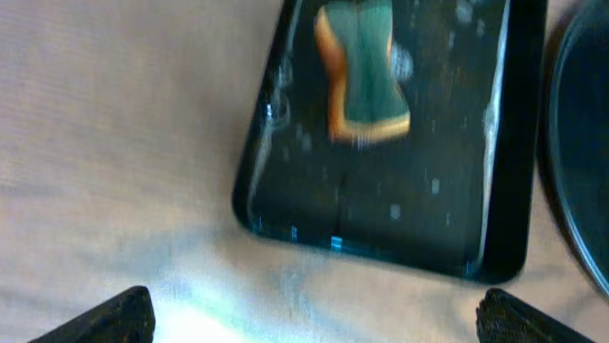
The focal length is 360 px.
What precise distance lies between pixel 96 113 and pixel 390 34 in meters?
0.206

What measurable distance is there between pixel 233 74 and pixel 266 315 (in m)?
0.167

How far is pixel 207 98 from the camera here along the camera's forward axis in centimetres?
25.8

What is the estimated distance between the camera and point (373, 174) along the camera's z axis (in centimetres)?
25.7

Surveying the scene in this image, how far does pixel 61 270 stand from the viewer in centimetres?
22.6

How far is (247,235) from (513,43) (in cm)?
25.4

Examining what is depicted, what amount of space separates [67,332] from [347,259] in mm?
195

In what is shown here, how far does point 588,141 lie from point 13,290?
1.371 ft

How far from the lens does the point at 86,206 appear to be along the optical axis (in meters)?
0.235

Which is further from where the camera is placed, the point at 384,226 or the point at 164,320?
the point at 384,226

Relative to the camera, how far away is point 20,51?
250 mm

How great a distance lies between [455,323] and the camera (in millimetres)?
246

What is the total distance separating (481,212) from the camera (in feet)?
0.856

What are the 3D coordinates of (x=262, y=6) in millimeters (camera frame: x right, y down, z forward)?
(-31, -125, 277)

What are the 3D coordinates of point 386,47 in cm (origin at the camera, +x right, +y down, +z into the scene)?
(5.7, -8.5, 24.9)

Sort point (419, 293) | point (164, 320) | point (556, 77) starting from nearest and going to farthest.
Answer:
point (164, 320) < point (419, 293) < point (556, 77)

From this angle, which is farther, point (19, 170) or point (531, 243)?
point (531, 243)

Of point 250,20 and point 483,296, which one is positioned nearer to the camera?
point 483,296

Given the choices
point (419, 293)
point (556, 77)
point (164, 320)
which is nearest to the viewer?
point (164, 320)

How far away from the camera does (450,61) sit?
0.928 feet

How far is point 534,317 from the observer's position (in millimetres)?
73

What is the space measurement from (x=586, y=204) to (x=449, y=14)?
0.604ft

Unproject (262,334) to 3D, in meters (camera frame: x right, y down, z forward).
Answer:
(-0.027, 0.104, 0.231)
